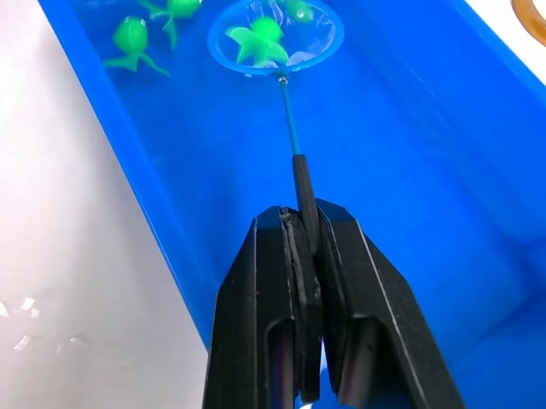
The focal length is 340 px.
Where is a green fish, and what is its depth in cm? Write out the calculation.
Pixel: (131, 33)
Endpoints: (136, 70), (144, 21)
Size in pixels = sqrt((144 - 136)^2 + (70 - 21)^2) = 50 px
True size: about 2.9 cm
Distance from the camera = focal length * true size / size in pixels = 340 * 2.9 / 50 = 19.7 cm
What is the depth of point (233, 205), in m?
0.174
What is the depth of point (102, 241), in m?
0.171
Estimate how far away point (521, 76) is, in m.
0.152
